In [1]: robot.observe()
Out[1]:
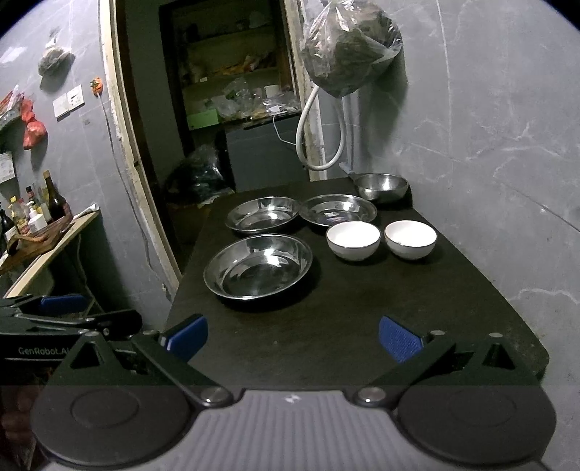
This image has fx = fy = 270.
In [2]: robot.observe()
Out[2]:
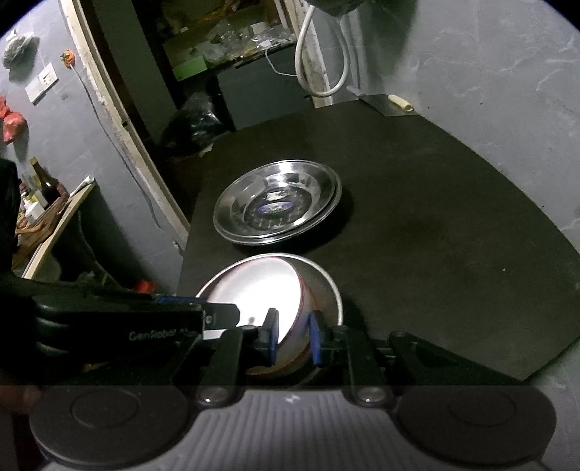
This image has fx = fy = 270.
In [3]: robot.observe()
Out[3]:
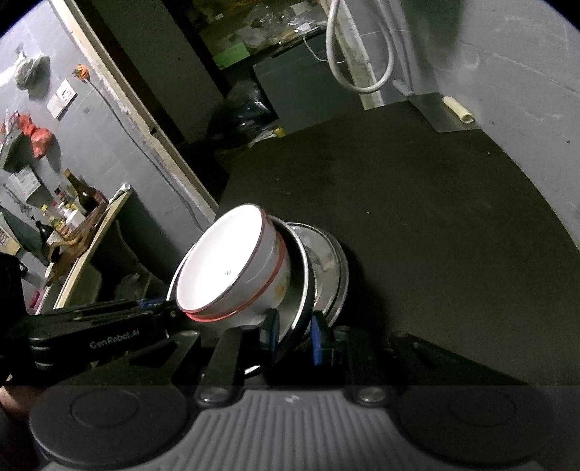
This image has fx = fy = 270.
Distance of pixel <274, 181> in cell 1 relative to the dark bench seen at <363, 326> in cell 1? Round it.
124 centimeters
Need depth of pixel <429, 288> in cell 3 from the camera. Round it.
24 centimeters
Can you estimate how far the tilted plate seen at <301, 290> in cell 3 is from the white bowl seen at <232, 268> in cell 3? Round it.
4 centimeters
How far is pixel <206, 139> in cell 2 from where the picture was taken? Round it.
171 centimeters
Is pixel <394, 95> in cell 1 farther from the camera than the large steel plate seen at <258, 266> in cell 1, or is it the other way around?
pixel <394, 95> in cell 1
